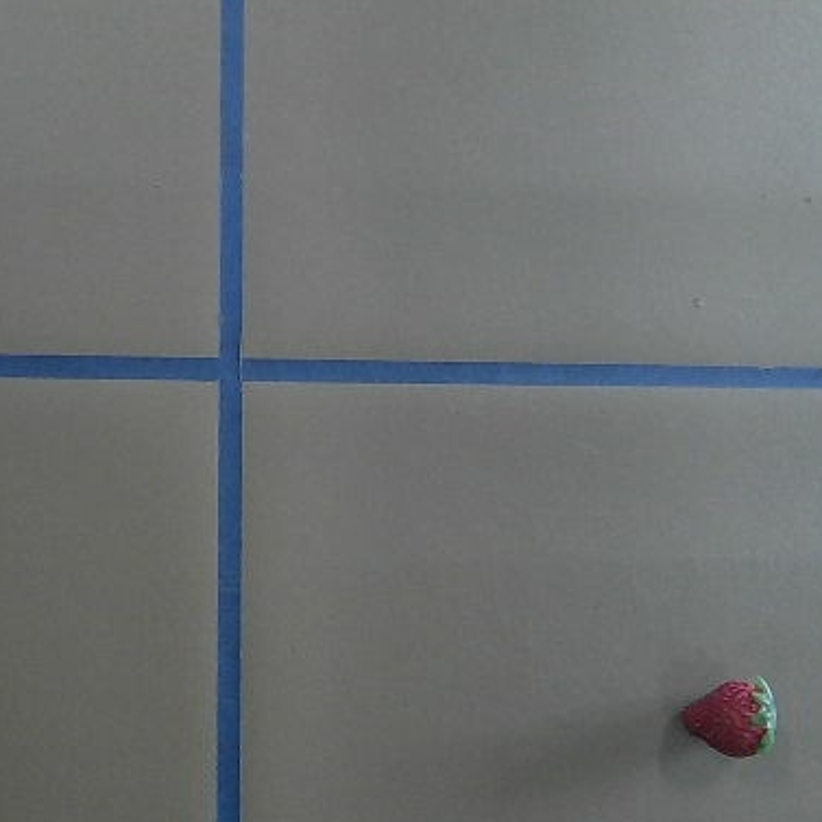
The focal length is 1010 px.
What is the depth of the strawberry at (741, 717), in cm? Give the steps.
Actual size ≈ 3.6 cm
Opposite edges: (685, 722), (775, 715)
Size in pixels = √((775 - 685)² + (722 - 715)²) = 90 px
Depth = focal length × actual size / size in pixels = 1010 × 3.6 / 90 = 40.4 cm
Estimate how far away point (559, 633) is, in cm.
43.8
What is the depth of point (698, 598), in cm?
44.5
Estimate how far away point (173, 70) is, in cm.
43.7
